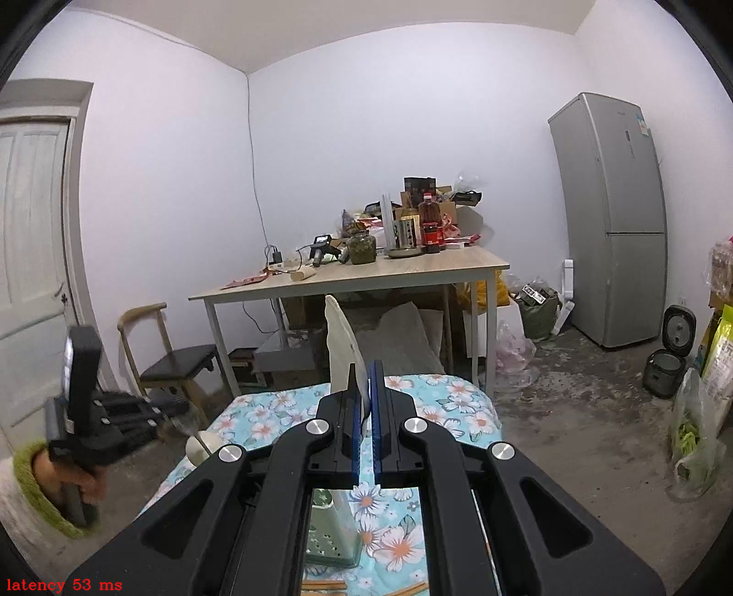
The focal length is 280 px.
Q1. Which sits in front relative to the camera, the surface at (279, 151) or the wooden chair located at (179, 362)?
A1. the wooden chair located at (179, 362)

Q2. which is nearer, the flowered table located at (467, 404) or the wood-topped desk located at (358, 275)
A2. the flowered table

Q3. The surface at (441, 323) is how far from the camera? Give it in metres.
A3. 1.4 meters

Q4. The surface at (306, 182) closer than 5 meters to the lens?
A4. yes

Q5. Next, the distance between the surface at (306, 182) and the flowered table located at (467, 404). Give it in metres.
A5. 2.1 meters

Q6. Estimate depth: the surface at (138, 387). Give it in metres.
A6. 1.1 meters

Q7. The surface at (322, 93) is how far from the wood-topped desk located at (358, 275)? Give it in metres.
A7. 2.0 meters

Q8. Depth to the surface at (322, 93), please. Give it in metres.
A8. 1.9 meters

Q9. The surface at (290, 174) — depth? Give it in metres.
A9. 2.2 meters

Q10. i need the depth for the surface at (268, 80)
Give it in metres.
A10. 2.0 meters

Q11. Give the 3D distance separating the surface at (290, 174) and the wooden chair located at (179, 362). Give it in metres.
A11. 1.7 meters

